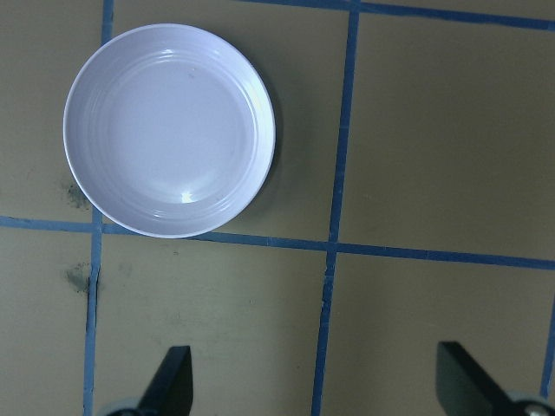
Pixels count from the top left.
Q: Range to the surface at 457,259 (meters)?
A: 0.407 meters
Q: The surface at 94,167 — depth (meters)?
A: 0.385 meters
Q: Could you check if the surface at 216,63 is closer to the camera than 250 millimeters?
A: nope
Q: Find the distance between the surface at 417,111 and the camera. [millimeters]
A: 396 millimeters
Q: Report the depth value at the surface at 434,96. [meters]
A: 0.395 meters
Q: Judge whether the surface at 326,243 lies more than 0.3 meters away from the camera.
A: yep
